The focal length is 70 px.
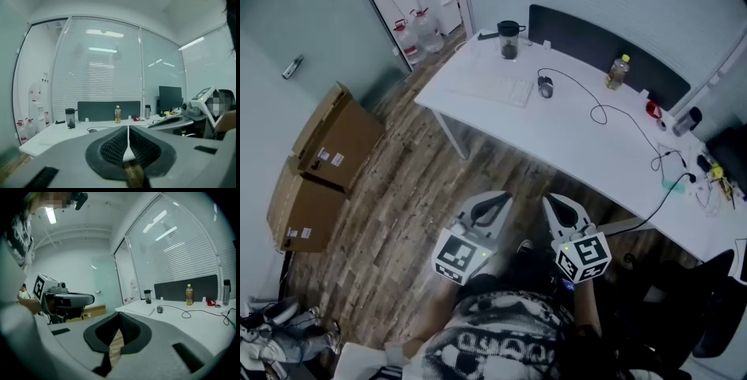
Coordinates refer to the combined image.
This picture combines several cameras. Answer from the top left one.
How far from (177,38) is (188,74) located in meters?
1.086

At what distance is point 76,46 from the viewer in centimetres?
85.6

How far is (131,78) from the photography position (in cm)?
101.8

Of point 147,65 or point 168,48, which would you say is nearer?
point 147,65

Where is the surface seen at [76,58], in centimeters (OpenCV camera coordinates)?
(-56.8, -47.0, 86.1)

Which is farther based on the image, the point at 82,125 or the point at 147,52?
the point at 147,52

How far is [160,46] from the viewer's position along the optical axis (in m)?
1.161

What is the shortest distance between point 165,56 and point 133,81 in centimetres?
94.9

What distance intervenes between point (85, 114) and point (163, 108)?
3.482 ft

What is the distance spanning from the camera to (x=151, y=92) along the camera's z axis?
42.82 inches

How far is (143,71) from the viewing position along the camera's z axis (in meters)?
1.052

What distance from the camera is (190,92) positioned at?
122.2 centimetres

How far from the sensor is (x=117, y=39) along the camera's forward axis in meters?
0.983

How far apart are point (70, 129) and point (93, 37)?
3.994 ft

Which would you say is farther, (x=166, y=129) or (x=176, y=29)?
(x=176, y=29)

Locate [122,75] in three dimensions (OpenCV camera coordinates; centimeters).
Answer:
(5.5, -25.7, 99.4)

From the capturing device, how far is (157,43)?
1.145 metres

